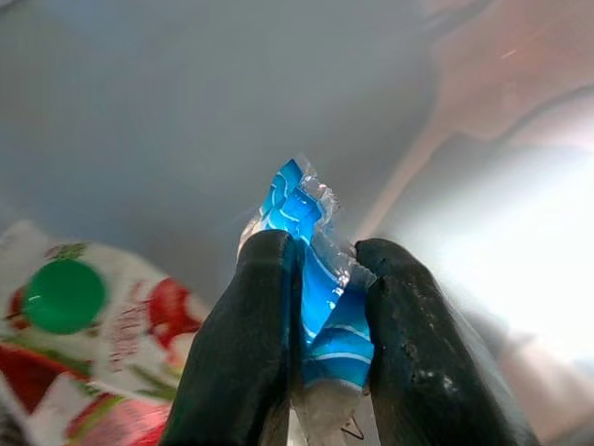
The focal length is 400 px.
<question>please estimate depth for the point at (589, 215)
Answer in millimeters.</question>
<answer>160 mm.</answer>
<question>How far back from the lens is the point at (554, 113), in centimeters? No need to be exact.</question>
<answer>19 cm.</answer>
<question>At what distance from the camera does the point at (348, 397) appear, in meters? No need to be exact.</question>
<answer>0.07 m.</answer>
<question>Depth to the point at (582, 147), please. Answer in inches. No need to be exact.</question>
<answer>7 in.</answer>
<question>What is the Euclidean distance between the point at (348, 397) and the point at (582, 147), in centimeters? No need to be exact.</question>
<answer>18 cm.</answer>
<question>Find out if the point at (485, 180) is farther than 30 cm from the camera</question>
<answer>No.</answer>
